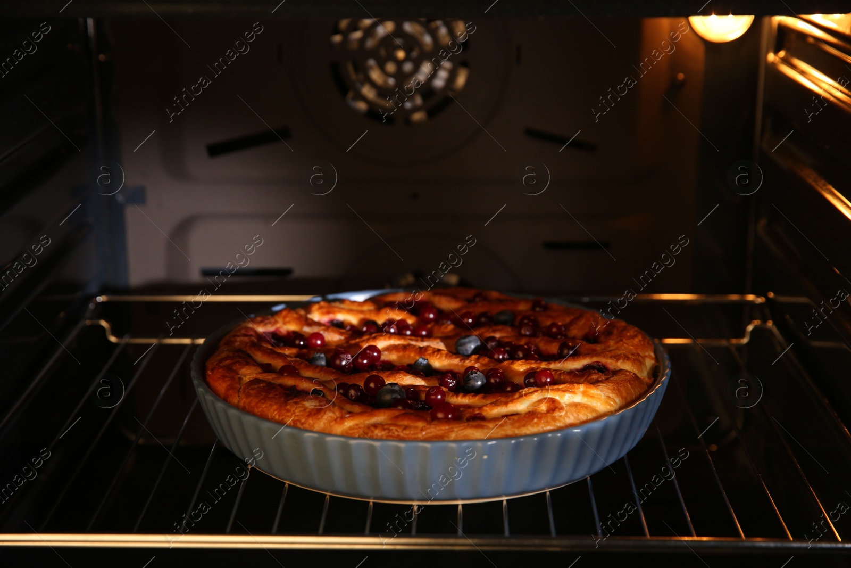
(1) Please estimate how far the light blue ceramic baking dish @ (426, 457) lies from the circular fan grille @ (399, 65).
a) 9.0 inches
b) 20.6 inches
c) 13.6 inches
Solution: c
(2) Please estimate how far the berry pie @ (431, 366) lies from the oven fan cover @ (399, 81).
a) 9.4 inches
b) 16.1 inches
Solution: a
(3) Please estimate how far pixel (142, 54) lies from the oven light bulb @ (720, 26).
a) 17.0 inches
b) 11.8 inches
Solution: a
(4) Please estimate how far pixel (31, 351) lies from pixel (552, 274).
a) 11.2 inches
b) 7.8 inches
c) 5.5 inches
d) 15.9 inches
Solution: d
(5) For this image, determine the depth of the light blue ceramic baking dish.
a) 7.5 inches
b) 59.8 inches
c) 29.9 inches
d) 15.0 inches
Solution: c
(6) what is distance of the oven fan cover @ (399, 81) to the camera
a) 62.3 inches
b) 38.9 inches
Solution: b
